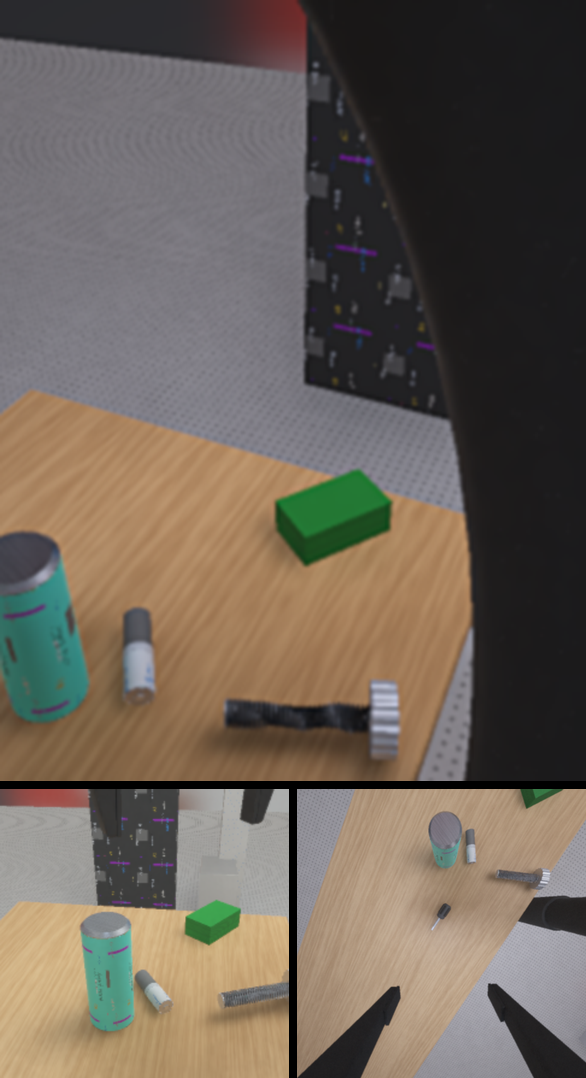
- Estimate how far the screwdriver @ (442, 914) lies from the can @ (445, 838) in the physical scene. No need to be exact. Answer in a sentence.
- Measured in 3D, the distance from the can @ (445, 838) to the screwdriver @ (442, 914) is 0.17 meters.
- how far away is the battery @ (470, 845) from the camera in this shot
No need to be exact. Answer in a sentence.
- Relative to the camera, the battery @ (470, 845) sits at a depth of 0.31 meters.
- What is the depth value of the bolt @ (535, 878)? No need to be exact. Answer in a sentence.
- From where the picture was taken, the bolt @ (535, 878) is about 0.31 meters away.
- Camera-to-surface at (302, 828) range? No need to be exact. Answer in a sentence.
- Looking through the camera, the surface at (302, 828) is about 1.06 meters away.
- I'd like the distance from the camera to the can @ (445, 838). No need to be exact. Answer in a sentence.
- Relative to the camera, the can @ (445, 838) sits at a depth of 0.21 meters.
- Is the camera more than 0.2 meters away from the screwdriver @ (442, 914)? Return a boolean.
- True
